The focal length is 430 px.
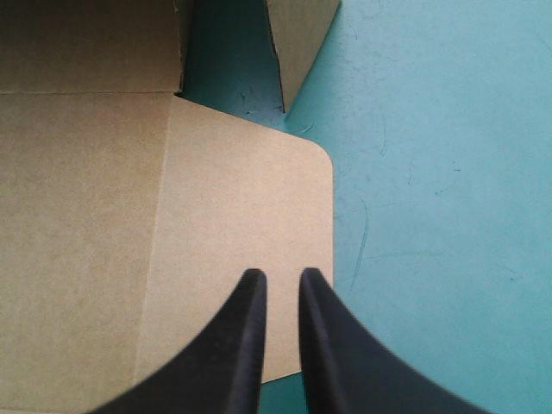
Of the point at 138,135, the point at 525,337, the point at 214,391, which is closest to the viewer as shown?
the point at 214,391

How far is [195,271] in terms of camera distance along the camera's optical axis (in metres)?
0.230

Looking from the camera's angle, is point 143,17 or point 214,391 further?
point 143,17

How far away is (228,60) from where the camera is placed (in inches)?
10.80

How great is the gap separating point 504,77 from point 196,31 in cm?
19.7

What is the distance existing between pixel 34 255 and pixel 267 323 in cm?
13.3

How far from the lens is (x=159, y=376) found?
0.229 ft

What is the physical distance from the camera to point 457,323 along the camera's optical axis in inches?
8.66

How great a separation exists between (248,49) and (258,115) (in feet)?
0.158

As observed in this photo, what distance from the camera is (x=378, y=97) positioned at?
0.862 feet

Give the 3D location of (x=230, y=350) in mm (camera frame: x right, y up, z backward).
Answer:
(-8, -30, -78)

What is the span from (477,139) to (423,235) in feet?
0.223

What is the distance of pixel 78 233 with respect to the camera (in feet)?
0.781

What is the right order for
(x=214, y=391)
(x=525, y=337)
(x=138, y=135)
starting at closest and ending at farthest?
(x=214, y=391) → (x=525, y=337) → (x=138, y=135)

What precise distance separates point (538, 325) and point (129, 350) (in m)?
0.208

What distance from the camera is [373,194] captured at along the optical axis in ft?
0.798

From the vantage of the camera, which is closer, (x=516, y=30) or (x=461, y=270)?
(x=461, y=270)

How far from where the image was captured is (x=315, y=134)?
256 mm

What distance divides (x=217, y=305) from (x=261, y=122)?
4.32 inches

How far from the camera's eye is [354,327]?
0.288 ft

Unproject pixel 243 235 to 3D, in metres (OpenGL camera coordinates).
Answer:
(-0.017, -0.027, -0.236)

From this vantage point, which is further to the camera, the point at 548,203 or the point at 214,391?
the point at 548,203

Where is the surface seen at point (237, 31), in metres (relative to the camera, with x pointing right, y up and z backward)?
(-0.025, 0.102, -0.282)
